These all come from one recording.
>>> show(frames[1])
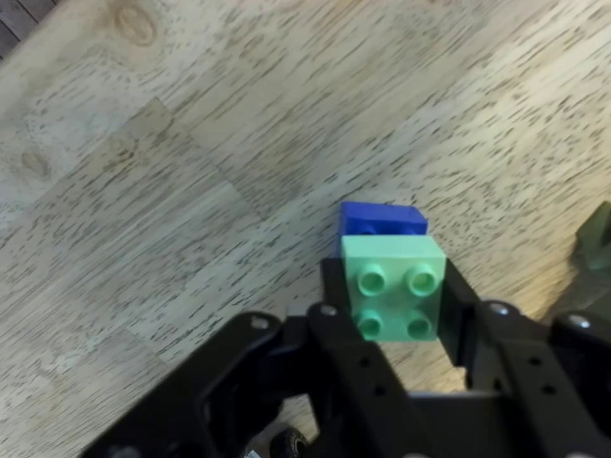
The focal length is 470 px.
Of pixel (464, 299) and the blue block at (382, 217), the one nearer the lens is pixel (464, 299).
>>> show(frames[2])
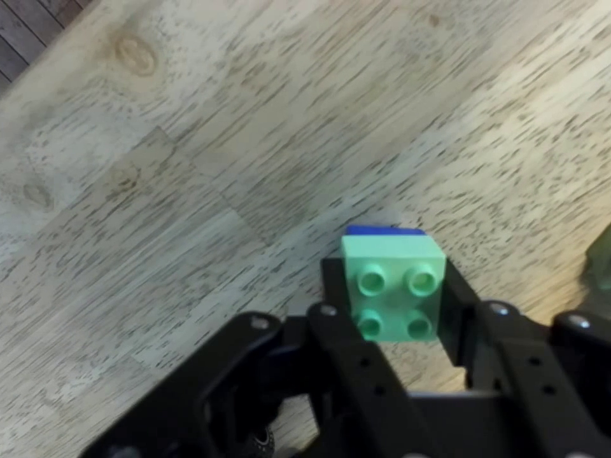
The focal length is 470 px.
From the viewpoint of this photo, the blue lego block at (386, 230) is 0.180 m away.
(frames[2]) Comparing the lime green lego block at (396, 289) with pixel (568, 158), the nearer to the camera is the lime green lego block at (396, 289).
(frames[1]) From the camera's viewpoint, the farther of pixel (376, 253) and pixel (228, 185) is pixel (228, 185).
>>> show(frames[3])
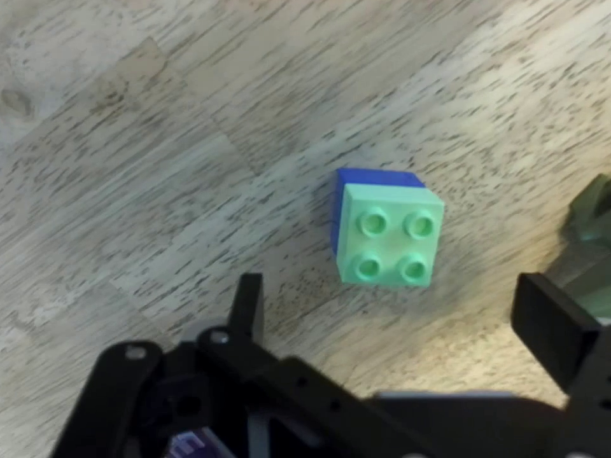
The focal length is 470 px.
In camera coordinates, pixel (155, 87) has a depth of 0.169 m.
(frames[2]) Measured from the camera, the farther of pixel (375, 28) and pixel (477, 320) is pixel (375, 28).
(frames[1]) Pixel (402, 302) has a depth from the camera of 0.152 m.
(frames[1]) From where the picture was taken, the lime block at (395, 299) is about 0.152 m away.
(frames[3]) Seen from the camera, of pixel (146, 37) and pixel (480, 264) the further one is pixel (480, 264).
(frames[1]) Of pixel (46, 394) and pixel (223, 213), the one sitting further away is pixel (46, 394).
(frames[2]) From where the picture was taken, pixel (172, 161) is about 0.175 m away.
